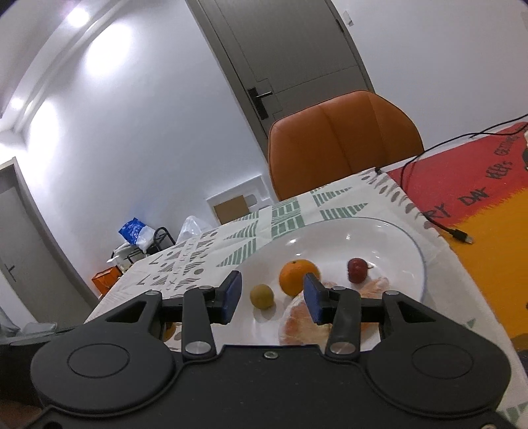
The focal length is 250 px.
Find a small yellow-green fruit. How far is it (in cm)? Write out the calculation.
Pixel: (262, 296)
Endpoints: (250, 300), (273, 294)
Size in pixels = sqrt((273 - 250)^2 + (300 - 294)^2) = 24 px
Actual size ≈ 2.5 cm
Depth = focal length * actual size / size in pixels = 250 * 2.5 / 24 = 26.0 cm
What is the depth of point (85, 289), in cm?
209.0
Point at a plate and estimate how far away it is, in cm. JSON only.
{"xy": [389, 238], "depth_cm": 22.0}
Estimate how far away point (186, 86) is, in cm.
147.6
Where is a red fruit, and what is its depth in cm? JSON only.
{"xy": [357, 269], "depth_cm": 21.9}
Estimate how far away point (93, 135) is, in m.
1.62
